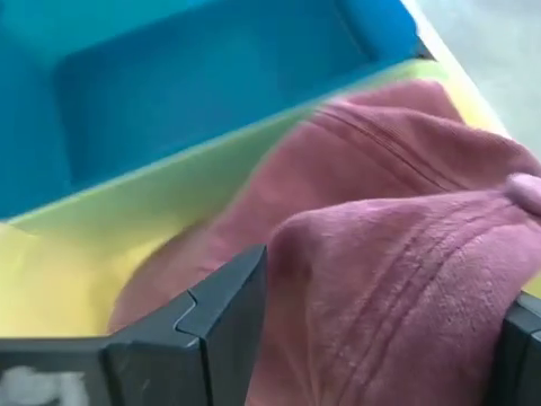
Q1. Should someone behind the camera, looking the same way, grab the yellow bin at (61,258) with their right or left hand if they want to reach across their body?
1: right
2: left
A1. 1

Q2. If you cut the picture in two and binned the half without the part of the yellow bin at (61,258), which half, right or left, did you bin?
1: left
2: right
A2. 2

